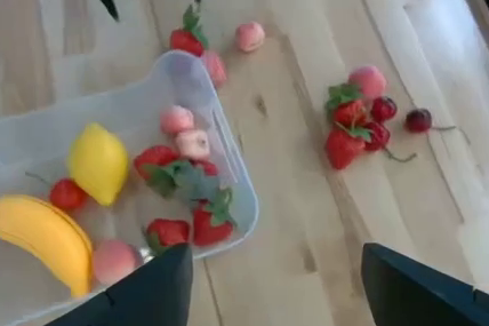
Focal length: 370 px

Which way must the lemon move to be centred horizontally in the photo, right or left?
right

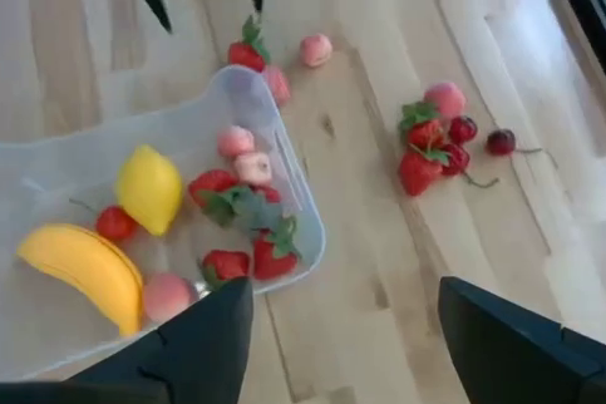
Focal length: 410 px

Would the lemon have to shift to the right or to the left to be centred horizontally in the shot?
right

